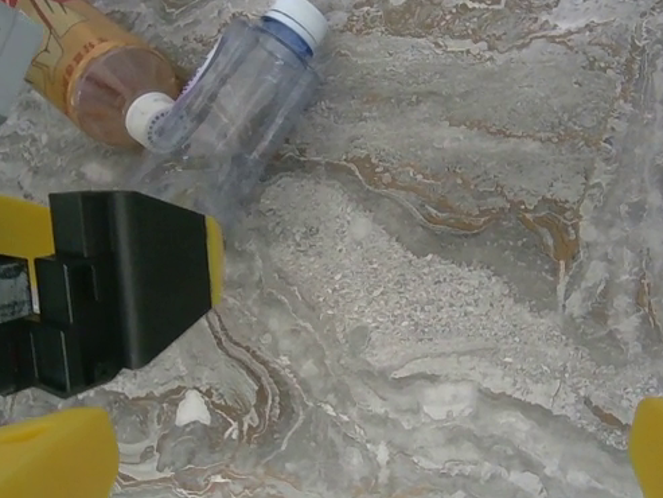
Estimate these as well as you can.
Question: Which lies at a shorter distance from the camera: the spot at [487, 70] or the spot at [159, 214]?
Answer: the spot at [159, 214]

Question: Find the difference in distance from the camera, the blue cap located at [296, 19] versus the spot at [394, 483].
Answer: around 4.5cm

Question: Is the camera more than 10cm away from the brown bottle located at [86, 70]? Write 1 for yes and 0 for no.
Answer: 1

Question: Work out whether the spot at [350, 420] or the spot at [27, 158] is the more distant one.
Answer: the spot at [27, 158]

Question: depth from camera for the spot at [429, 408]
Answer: around 22.7cm

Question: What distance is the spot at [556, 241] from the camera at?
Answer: around 22.3cm

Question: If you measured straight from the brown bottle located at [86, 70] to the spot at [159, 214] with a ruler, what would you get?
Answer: around 16.4cm

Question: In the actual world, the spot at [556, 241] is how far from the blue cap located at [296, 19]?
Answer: around 17.1cm

